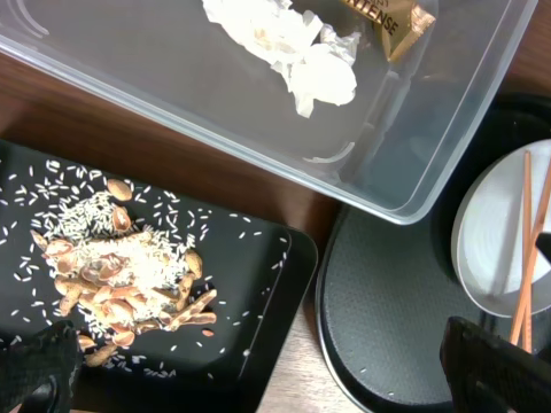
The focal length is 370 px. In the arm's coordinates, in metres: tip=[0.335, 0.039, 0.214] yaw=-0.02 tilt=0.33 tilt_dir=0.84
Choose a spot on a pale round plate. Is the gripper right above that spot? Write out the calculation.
Pale round plate: pixel (486, 231)
Where the gripper would land: (203, 191)
Error right in the image ≈ 0.283 m
Error up in the image ≈ -0.047 m
Image right, in the arm's axes = (cos(yaw), sin(yaw)) = (cos(-0.02), sin(-0.02)) = (1.000, -0.020)
Image up, in the arm's axes = (-sin(yaw), cos(yaw)) = (0.020, 1.000)
Move = error right × image right + error up × image up = 0.283 × (1.000, -0.020) + (-0.047) × (0.020, 1.000) = (0.282, -0.053) m
Goal = tip + move = (0.335, 0.039) + (0.282, -0.053) = (0.617, -0.014) m
Length of the move = √(0.282² + (-0.053)²) = 0.287 m
Lined up (within 0.02 m)? 0.287 ≥ 0.02, so no
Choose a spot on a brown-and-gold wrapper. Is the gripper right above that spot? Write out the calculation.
Brown-and-gold wrapper: pixel (402, 18)
Where the gripper would land: (203, 191)
Error right in the image ≈ 0.149 m
Error up in the image ≈ 0.135 m
Image right, in the arm's axes = (cos(yaw), sin(yaw)) = (cos(-0.02), sin(-0.02)) = (1.000, -0.020)
Image up, in the arm's axes = (-sin(yaw), cos(yaw)) = (0.020, 1.000)
Move = error right × image right + error up × image up = 0.149 × (1.000, -0.020) + 0.135 × (0.020, 1.000) = (0.152, 0.132) m
Goal = tip + move = (0.335, 0.039) + (0.152, 0.132) = (0.487, 0.171) m
Length of the move = √(0.152² + 0.132²) = 0.201 m
Lined up (within 0.02 m)? 0.201 ≥ 0.02, so no
